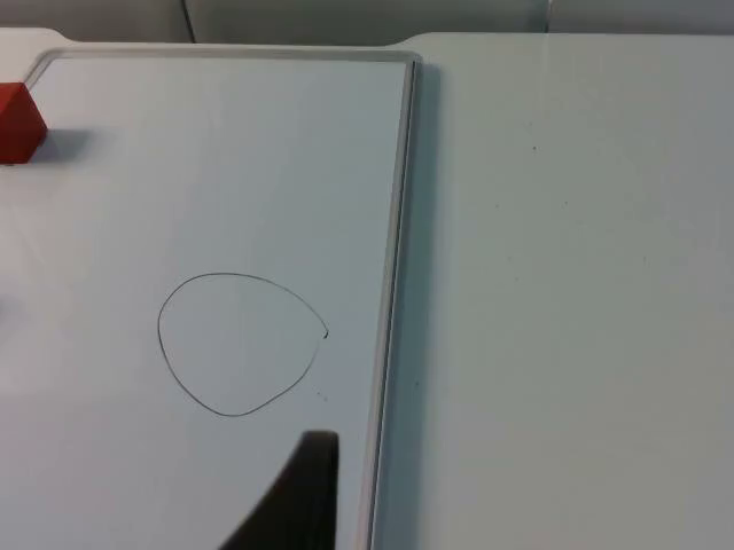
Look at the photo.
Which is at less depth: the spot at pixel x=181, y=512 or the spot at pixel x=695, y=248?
The spot at pixel x=181, y=512.
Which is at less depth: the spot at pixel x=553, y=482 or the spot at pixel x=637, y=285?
The spot at pixel x=553, y=482.
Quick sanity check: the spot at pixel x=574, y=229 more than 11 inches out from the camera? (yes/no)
Yes.
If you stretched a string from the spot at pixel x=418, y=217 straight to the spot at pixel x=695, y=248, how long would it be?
8.0 inches.
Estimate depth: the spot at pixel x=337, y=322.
18.9 inches.
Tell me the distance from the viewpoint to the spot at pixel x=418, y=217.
21.6 inches.
